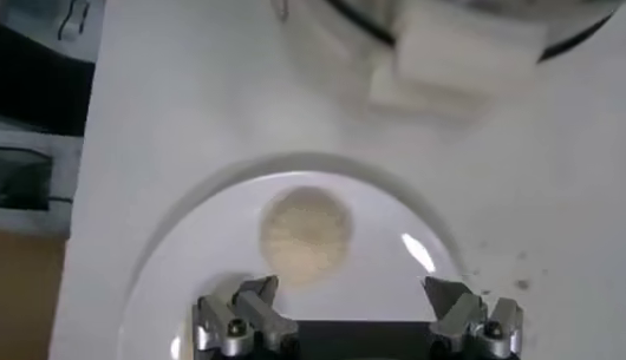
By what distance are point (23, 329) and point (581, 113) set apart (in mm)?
1330

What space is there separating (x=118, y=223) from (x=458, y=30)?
12.87 inches

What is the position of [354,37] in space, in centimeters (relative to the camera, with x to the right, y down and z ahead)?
(3.0, -10.1, 28.1)

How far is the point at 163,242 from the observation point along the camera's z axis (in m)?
0.35

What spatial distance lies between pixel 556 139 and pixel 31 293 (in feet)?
4.16

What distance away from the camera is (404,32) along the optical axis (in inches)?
8.41

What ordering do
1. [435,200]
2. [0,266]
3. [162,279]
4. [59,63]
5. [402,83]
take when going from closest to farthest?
[402,83] < [162,279] < [435,200] < [59,63] < [0,266]

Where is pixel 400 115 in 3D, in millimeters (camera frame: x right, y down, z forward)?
(93, -68, 408)

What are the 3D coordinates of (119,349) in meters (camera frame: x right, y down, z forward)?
(-0.164, 0.145, 0.334)

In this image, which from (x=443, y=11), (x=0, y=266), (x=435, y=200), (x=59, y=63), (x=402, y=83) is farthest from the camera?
(x=0, y=266)

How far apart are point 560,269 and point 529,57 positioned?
278 mm

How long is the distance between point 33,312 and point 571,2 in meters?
1.31

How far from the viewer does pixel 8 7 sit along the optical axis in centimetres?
97.3

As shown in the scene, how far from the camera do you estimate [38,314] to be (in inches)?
41.98

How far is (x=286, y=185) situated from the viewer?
365 millimetres

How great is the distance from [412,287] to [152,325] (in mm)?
240

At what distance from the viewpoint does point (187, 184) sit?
0.38m

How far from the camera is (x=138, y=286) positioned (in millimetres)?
341

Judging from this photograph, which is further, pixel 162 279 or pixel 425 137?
pixel 425 137

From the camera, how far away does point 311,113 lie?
402 millimetres

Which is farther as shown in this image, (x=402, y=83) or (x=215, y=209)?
(x=215, y=209)

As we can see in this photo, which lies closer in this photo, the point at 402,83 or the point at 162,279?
the point at 402,83

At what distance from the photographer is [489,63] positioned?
0.703ft
